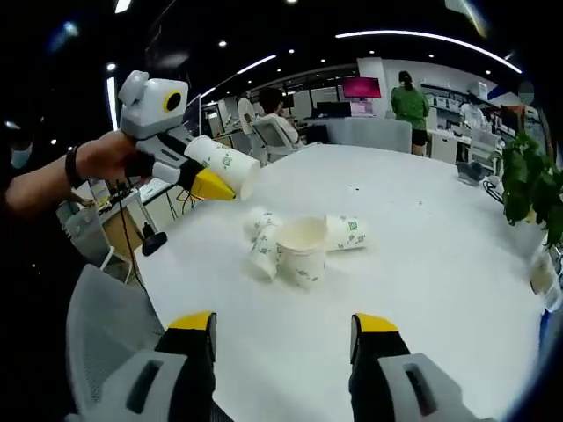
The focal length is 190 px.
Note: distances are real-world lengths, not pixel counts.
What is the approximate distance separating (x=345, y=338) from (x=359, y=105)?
2.985m

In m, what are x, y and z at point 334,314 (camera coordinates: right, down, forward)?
(0.078, 0.133, 0.242)

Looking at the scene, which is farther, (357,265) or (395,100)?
(395,100)

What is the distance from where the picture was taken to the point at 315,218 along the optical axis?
0.286 meters

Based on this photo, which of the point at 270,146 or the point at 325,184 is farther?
the point at 270,146

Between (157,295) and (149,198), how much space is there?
317 millimetres

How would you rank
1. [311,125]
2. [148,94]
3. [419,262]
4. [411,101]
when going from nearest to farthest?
[148,94] → [419,262] → [411,101] → [311,125]

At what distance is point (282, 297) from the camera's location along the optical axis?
0.285 metres

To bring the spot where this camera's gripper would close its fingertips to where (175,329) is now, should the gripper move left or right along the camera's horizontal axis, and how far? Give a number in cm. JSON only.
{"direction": "left", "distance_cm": 6.6}

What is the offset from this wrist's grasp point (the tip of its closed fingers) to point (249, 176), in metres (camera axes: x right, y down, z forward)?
(-0.048, -0.111, 0.077)

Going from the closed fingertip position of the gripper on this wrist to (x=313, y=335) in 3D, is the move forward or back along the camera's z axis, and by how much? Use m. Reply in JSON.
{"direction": "forward", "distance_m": 0.094}

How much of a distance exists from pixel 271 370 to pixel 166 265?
36.7 cm

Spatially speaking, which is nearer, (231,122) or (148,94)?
(148,94)

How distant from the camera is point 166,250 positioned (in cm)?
45.9

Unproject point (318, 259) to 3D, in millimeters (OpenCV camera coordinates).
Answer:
(53, 51, 258)

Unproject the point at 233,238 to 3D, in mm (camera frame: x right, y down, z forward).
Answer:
(-119, 35, 446)

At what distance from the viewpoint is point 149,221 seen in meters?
1.516

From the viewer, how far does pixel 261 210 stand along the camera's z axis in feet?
1.305

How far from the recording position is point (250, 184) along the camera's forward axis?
0.215 m

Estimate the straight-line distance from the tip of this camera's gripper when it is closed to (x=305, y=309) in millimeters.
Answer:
154

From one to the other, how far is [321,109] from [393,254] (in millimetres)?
4084

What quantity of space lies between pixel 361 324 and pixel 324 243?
168mm

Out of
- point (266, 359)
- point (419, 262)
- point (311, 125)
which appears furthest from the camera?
point (311, 125)

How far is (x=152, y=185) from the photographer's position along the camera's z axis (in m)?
0.600

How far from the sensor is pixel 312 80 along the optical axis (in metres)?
3.980

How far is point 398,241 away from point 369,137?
2.862 feet

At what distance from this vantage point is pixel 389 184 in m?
0.541
